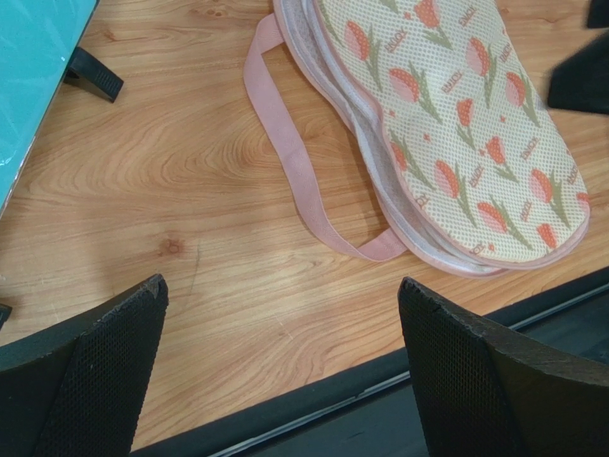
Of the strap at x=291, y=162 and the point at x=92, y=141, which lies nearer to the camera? the point at x=92, y=141
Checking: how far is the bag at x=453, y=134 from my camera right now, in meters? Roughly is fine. 0.32 meters
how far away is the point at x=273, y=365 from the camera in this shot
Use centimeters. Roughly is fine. 28 centimeters
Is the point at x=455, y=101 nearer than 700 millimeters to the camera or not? yes
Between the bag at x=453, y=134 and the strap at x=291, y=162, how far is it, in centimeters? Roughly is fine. 13 centimeters
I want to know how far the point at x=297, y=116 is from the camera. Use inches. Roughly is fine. 12 inches
